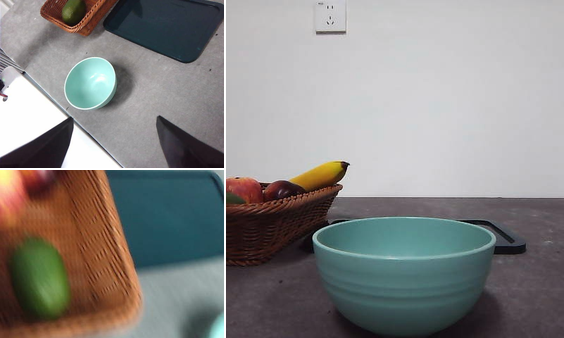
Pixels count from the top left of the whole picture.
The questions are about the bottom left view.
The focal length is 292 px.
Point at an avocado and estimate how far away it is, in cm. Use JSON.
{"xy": [39, 277], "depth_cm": 27.0}
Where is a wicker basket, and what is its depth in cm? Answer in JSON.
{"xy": [109, 260], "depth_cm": 32.1}
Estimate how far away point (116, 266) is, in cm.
31.4
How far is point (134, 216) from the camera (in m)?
0.417
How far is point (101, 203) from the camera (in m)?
0.328
